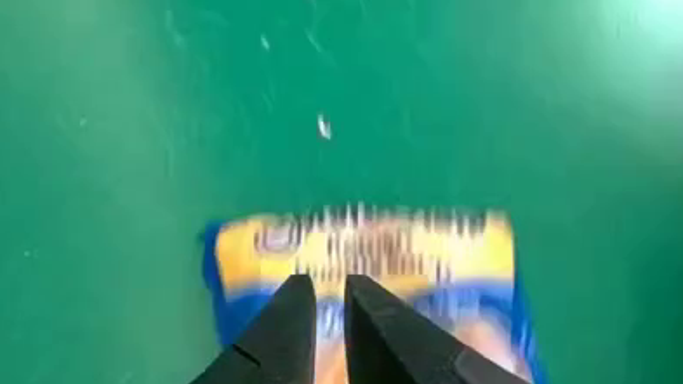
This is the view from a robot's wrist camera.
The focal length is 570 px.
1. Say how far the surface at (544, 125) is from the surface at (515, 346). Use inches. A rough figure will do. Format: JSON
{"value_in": 5}
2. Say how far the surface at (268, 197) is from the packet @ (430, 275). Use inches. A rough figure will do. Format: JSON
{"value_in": 3}
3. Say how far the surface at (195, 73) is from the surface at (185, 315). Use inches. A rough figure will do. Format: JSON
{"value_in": 5}
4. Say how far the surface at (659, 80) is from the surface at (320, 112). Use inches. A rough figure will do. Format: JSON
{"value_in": 7}
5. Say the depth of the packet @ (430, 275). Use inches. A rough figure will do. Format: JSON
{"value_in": 9}
